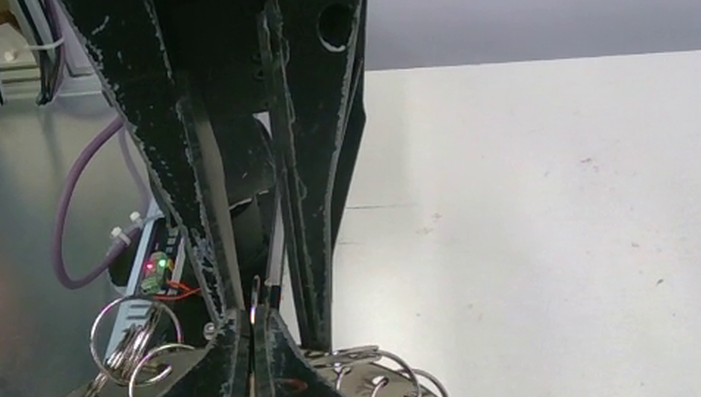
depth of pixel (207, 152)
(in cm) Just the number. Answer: 14.5
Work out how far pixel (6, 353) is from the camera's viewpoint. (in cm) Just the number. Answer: 44.9
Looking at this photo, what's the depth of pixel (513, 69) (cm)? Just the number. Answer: 69.4
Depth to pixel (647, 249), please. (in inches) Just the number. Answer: 19.8
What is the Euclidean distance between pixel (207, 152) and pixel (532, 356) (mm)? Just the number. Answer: 348
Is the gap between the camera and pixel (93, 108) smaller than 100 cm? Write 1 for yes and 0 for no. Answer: 1
